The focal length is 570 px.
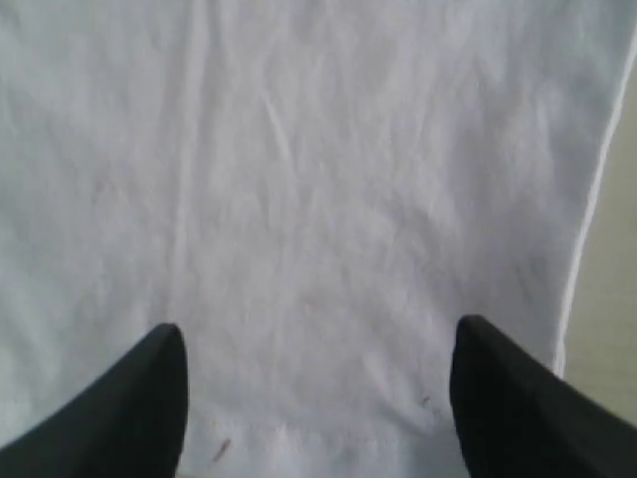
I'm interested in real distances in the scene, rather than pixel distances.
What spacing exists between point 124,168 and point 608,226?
0.149 meters

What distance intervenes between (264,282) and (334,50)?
0.257ft

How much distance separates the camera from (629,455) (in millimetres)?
71

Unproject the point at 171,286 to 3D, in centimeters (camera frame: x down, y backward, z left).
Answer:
(1.6, -19.4, 5.0)

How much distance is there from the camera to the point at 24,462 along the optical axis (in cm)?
7.3

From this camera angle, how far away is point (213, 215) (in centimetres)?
18.5

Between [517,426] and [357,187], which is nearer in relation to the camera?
[517,426]

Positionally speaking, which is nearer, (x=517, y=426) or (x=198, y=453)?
(x=517, y=426)

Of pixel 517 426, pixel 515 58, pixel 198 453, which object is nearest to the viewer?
pixel 517 426

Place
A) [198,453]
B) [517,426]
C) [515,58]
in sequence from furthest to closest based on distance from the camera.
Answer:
[198,453] → [515,58] → [517,426]

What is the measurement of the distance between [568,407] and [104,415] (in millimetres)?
67

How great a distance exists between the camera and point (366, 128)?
17.1 cm

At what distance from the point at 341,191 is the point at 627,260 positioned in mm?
88

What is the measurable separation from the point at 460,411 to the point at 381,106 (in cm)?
9.1

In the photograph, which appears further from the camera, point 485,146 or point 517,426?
point 485,146

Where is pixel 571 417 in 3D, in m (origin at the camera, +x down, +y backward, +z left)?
(0.024, -0.080, -0.035)

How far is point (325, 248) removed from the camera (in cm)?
18.4

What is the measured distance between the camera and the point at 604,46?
153 millimetres

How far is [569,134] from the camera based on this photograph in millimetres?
164

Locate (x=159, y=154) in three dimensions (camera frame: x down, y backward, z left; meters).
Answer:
(-0.027, -0.179, 0.050)

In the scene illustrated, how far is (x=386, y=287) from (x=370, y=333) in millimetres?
18

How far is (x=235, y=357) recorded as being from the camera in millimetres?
200

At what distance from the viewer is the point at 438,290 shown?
0.186 meters
